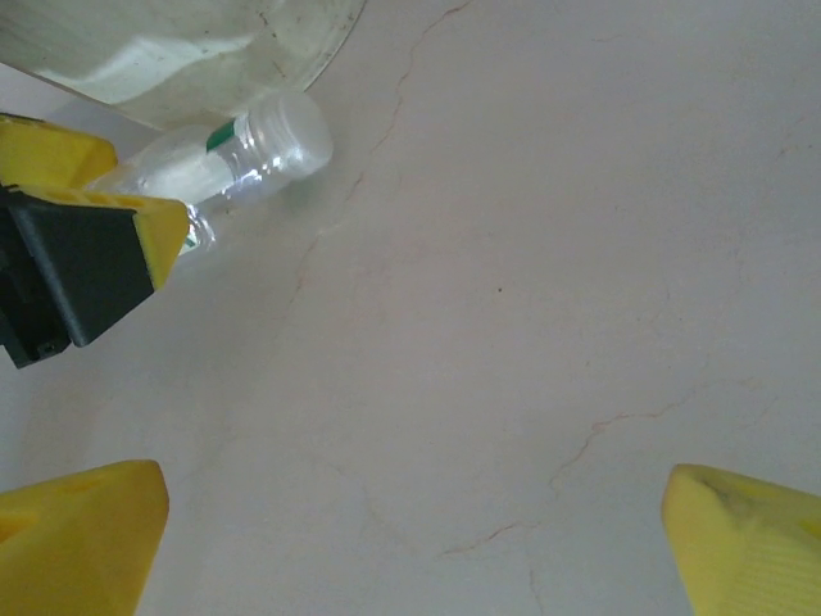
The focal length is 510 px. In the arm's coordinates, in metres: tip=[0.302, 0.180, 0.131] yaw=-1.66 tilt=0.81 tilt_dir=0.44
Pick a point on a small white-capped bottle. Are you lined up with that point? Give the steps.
Small white-capped bottle: pixel (223, 170)
Spot straight below the gripper: (554, 450)
Gap right in the picture ≈ -0.139 m
Gap up in the picture ≈ 0.128 m
Picture right, in the arm's axes = (cos(yaw), sin(yaw)) = (cos(-1.66), sin(-1.66)) = (-0.089, -0.996)
Picture up, in the arm's axes = (-sin(yaw), cos(yaw)) = (0.996, -0.089)
Move = gap right × picture right + gap up × picture up = -0.139 × (-0.089, -0.996) + 0.128 × (0.996, -0.089) = (0.140, 0.127) m
New position = tip + move = (0.302, 0.180) + (0.140, 0.127) = (0.442, 0.307) m
Distance to move = √(0.140² + 0.127²) = 0.189 m
Lined up (within 0.02 m)? 0.189 ≥ 0.02, so no
